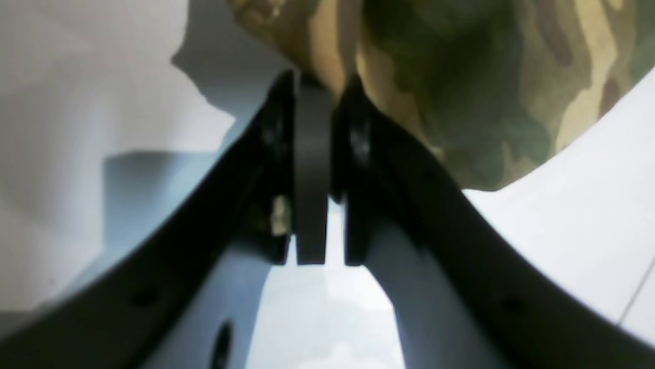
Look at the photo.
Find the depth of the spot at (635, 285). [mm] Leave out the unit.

190

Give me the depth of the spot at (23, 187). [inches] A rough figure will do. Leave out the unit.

6

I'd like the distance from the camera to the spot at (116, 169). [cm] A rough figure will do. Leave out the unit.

16

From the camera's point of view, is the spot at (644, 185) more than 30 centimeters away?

No

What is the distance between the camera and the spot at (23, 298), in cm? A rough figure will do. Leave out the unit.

16

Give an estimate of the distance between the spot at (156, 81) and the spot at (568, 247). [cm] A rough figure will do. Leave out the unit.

17

